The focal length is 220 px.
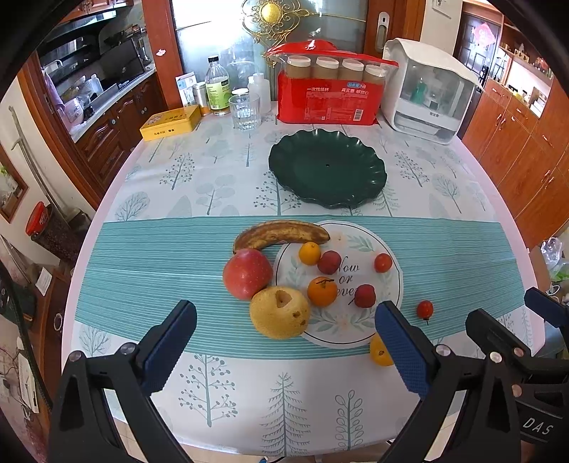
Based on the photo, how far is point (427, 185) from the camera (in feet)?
1.36

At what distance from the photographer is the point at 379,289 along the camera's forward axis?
300mm

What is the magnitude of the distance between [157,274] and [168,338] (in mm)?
284

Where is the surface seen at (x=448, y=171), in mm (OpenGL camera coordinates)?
(451, 189, -449)

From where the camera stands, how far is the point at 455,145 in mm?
532

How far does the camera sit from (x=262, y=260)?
10.57 inches

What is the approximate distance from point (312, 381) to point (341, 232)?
0.762 ft

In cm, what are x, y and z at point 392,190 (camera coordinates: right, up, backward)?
(22.6, 10.6, -40.5)

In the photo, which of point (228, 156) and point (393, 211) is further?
point (228, 156)

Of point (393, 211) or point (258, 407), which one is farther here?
point (393, 211)

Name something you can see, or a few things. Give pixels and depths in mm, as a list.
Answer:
- apple (247, 274): 253 mm
- tomato (383, 262): 299 mm
- kumquat (309, 253): 299 mm
- worktop (227, 388): 231 mm

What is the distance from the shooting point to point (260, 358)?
0.25m

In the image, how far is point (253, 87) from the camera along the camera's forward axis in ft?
1.64

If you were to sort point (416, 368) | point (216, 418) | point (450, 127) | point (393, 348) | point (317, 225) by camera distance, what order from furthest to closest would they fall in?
point (450, 127) → point (317, 225) → point (216, 418) → point (393, 348) → point (416, 368)

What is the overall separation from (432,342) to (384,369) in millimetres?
93

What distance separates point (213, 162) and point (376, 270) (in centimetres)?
39.9

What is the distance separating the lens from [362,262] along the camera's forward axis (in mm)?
323

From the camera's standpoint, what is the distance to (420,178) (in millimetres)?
427
